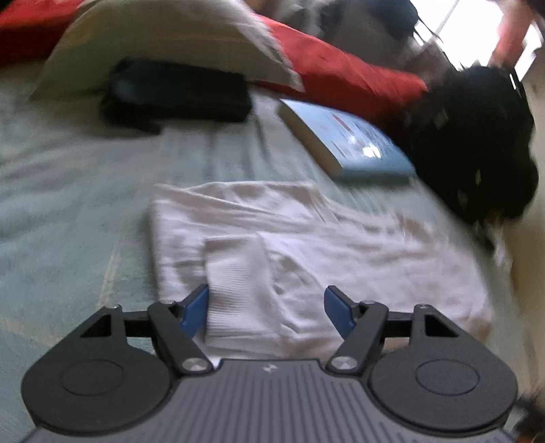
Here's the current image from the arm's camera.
Seen from the camera, point (415,71) lies at a depth of 136 cm.
For point (85,273) versus point (264,148), closer to the camera is point (85,273).
The distance between the lens and point (368,332) is 8 cm.
From the viewpoint, point (332,64) is farther than point (479,141) by approximately 12 cm.
In camera coordinates, point (107,86) has a depth of 23 cm.
The distance from point (479,141) to point (332,64) is 42 cm.
Taking depth into account, point (415,71) and point (107,86) are 196 cm apart.
